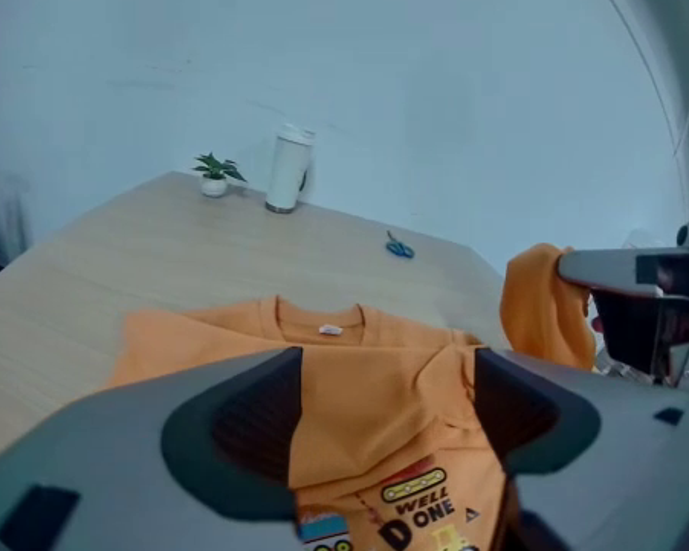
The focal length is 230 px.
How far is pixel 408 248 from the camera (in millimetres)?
560

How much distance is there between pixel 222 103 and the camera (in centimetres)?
45.6

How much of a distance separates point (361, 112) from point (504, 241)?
74.6cm

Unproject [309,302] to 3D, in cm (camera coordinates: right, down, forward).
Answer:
(-4.7, 3.7, 31.3)

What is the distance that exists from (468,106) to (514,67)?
0.734ft

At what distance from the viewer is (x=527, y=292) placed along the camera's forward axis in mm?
156

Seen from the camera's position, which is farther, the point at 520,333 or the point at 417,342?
the point at 417,342

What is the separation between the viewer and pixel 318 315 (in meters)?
0.29

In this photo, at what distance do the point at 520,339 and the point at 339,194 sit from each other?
0.57m

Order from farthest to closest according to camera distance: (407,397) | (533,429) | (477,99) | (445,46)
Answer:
(477,99)
(445,46)
(407,397)
(533,429)

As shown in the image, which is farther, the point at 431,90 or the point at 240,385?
the point at 431,90

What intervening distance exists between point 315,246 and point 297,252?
0.156ft

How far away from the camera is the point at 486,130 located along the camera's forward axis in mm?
532

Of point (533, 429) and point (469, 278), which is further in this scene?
point (469, 278)

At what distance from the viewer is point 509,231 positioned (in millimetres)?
764

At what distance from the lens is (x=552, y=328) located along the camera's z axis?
0.446 ft

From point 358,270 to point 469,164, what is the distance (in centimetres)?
52.5

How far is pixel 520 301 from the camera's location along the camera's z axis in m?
0.16

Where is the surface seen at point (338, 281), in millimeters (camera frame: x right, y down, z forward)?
(-10, 10, 374)

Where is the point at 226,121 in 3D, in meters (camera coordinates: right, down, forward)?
(-0.309, -0.368, 0.483)

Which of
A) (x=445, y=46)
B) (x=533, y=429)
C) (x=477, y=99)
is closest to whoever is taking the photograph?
(x=533, y=429)

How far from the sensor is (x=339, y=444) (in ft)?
0.56

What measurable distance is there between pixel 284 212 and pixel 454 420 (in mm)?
505
